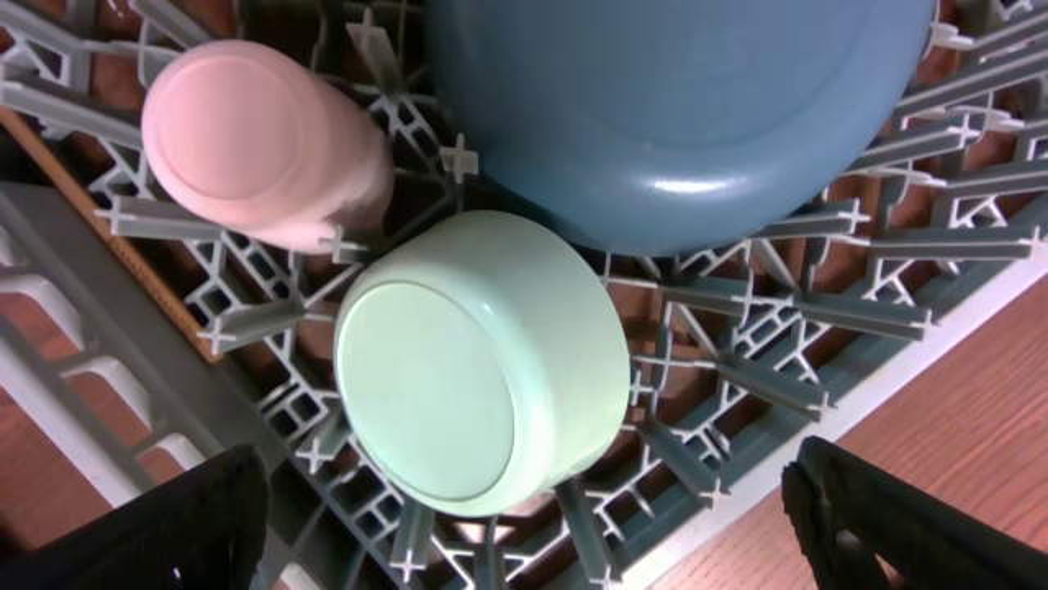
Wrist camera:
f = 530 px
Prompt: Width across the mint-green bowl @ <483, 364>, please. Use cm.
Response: That'd be about 10.8 cm.

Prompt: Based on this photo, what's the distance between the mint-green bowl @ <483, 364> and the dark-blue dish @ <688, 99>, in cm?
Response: That's roughly 11.6 cm.

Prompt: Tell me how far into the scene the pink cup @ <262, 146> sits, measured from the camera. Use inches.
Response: Looks like 6.4 in.

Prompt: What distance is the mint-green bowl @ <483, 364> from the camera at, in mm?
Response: The depth is 169 mm.

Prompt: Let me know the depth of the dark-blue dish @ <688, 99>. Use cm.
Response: The dark-blue dish @ <688, 99> sits about 18.5 cm away.

